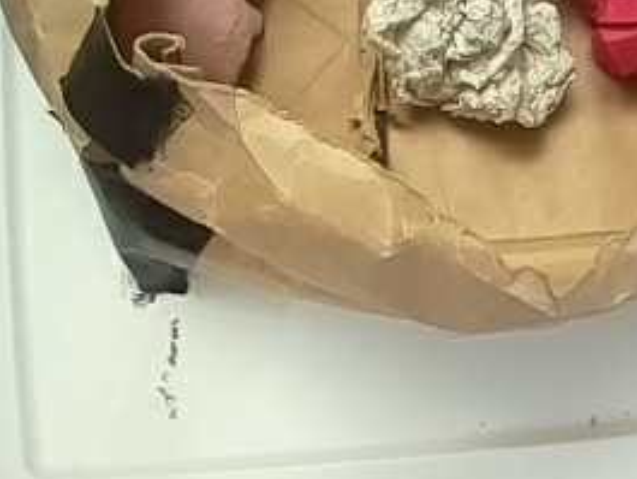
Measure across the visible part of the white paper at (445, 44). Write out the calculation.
True span ≈ 6.1 cm
Opposite edges: (384, 69), (554, 1)
Span in the image = √((554 − 384)² + (69 − 1)²) = 183 px
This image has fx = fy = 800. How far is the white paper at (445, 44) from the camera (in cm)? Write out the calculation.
Distance from the camera = focal length × true span ÷ span in the image = 800 × 6.1 ÷ 183 = 26.7 cm
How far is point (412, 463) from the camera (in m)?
0.281
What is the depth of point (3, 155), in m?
0.294
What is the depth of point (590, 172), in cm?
28.2
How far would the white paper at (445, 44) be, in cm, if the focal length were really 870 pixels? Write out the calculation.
Distance from the camera = focal length × true span ÷ span in the image = 870 × 6.1 ÷ 183 = 29.0 cm
